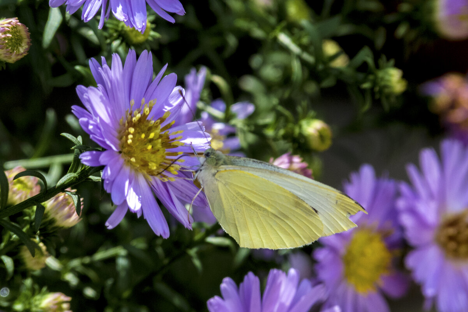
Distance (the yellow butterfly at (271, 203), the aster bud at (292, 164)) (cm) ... 0.8
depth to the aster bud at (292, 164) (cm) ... 10.7
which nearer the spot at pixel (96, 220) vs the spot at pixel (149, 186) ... spot at pixel (149, 186)
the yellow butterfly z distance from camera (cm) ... 10.6
